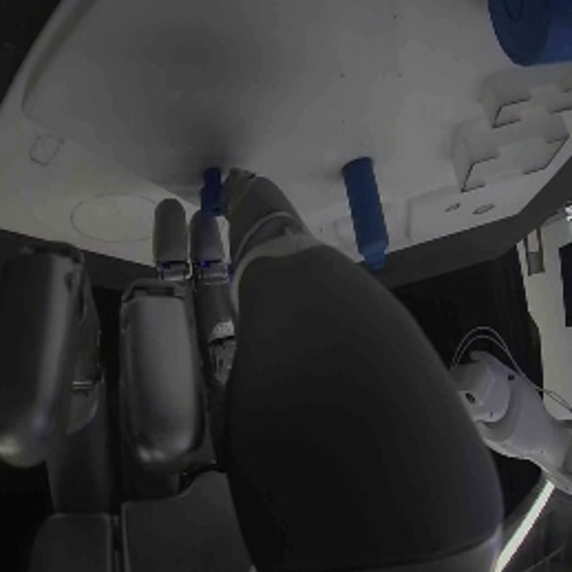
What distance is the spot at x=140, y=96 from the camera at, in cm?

7.7 centimeters

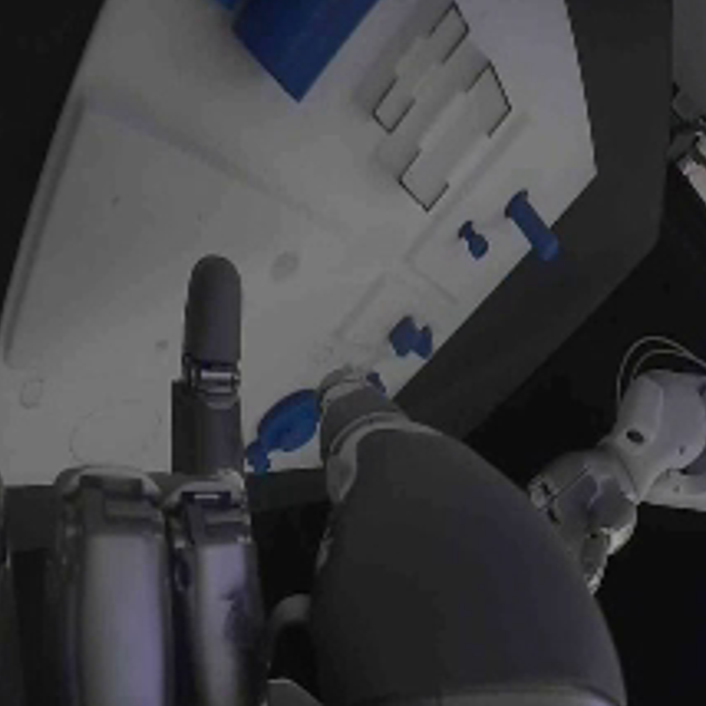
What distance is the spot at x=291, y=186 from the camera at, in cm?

21.2 centimeters

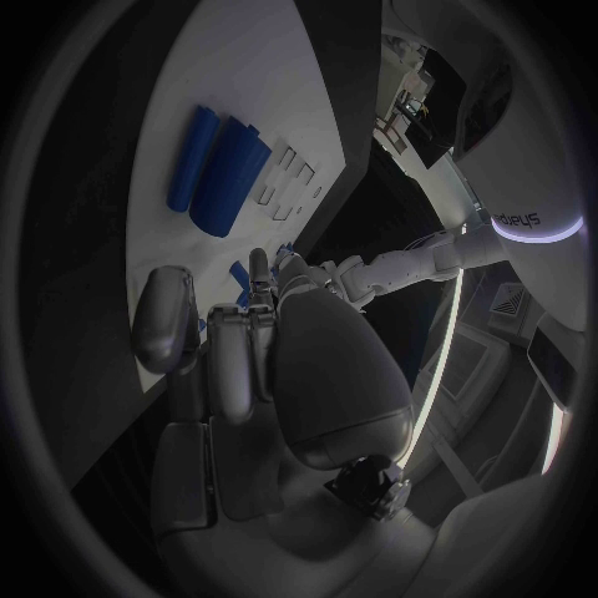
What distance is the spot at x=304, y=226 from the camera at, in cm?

39.8 centimeters

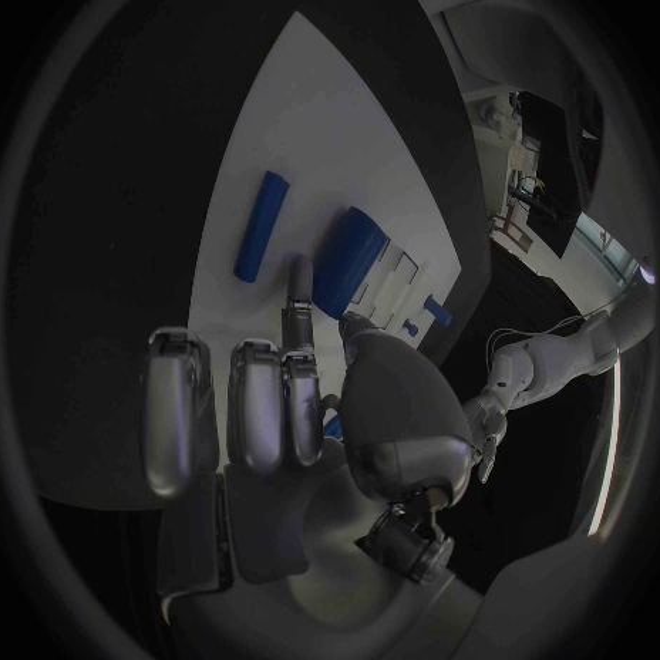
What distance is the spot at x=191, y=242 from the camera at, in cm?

8.6 centimeters

